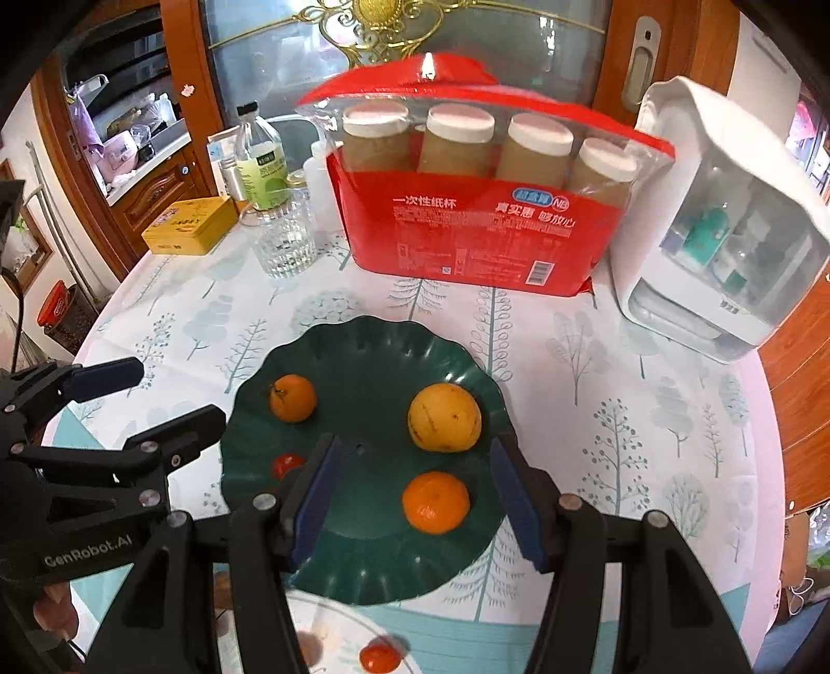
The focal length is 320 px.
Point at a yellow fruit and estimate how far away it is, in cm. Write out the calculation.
Pixel: (444, 417)
Edge pixels: (407, 417), (482, 417)
Size in the image = 482 - 407 = 75 px
Physical size ~ 5.4 cm
Distance = focal length * physical size / size in the image = 320 * 5.4 / 75 = 23.0 cm
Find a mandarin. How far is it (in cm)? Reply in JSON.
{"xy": [436, 502], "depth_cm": 19.7}
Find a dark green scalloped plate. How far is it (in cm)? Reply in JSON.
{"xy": [363, 374], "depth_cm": 28.1}
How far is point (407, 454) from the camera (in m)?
0.246
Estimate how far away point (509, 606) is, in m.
0.183
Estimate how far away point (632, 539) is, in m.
0.056
